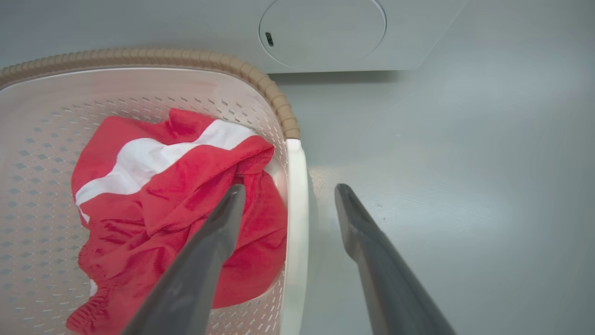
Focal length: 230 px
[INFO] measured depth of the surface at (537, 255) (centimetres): 22.6
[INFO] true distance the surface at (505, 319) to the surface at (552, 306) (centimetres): 5.0
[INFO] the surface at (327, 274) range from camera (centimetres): 25.7
